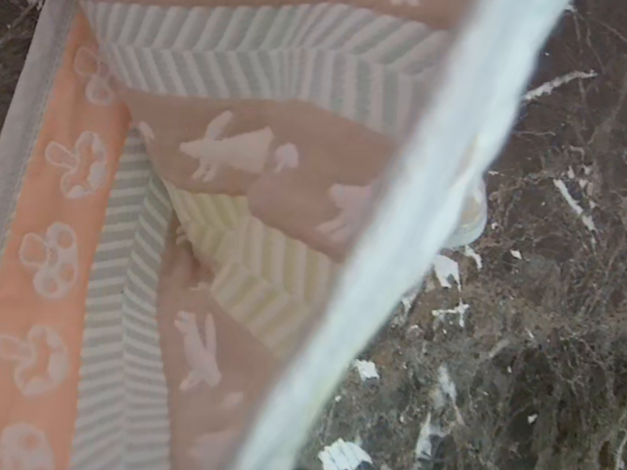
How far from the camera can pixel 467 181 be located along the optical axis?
9.9 cm

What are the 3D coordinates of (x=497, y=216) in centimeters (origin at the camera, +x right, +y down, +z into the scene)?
(9.3, -1.1, 35.5)

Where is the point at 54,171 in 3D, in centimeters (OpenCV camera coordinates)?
(-9.8, -2.3, 19.2)

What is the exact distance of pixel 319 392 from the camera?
95 millimetres

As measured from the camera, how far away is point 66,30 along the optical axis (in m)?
0.20

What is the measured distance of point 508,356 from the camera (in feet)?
1.13

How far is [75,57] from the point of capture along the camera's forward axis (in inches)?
7.90

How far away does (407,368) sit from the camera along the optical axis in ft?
0.98

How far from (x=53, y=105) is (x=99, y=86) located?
0.02 m

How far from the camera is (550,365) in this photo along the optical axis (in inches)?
14.33

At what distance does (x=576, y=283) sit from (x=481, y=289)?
0.255 ft

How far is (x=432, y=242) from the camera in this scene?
0.328ft

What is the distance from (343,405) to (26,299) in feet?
0.50

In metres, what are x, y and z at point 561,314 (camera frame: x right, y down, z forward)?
(0.128, 0.040, 0.376)

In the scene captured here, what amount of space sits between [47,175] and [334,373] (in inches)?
5.71

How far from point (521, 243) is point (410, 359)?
0.11m

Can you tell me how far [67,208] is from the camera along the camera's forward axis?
0.634ft

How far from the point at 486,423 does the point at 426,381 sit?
0.142 ft
